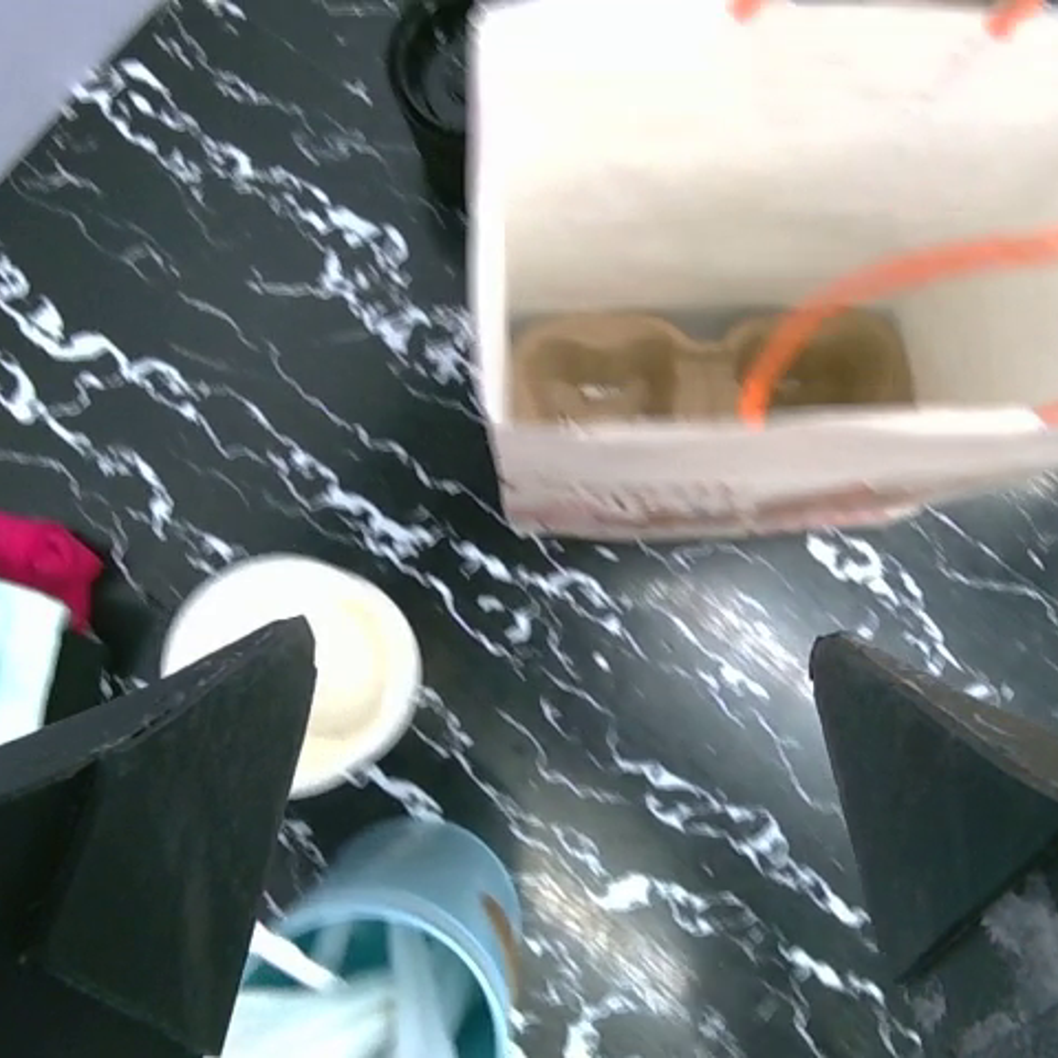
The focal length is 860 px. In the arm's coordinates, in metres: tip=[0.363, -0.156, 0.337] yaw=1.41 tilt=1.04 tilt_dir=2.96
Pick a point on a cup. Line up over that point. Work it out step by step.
Cup: at (422, 876)
Spot straight below the gripper: (551, 676)
Error right in the image: about -0.052 m
Error up in the image: about -0.083 m
Image right, in the arm's axes = (cos(yaw), sin(yaw)) = (cos(1.41), sin(1.41)) = (0.160, 0.987)
Image up, in the arm's axes = (-sin(yaw), cos(yaw)) = (-0.987, 0.160)
Move = error right * image right + error up * image up = -0.052 * (0.160, 0.987) + (-0.083) * (-0.987, 0.160) = (0.074, -0.065) m
Target = tip + move = (0.363, -0.156) + (0.074, -0.065) = (0.437, -0.221) m
Length of the move = sqrt(0.074^2 + (-0.065)^2) = 0.098 m
Lined up before the move (within 0.02 m)? 0.098 >= 0.02, so no
